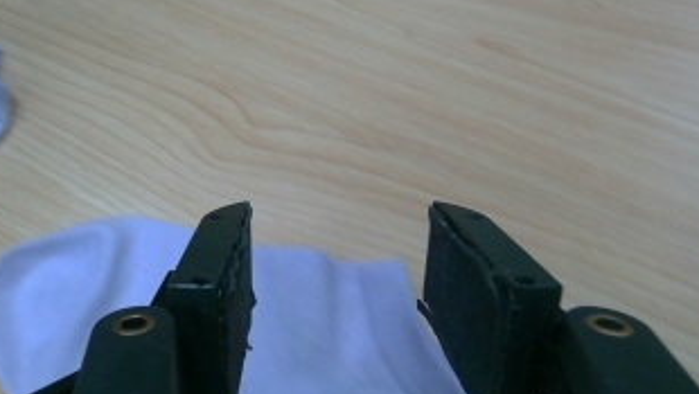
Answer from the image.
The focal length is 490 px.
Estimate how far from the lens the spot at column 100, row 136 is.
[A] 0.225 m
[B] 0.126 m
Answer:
A
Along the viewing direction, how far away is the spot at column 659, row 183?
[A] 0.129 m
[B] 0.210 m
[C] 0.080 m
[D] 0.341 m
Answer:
B
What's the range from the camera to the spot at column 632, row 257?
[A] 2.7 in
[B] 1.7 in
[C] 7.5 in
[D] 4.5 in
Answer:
C
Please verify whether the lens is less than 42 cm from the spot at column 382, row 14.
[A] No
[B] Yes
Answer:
B
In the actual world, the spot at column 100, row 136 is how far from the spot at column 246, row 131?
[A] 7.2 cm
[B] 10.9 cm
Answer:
A
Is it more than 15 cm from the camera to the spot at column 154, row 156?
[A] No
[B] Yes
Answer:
B
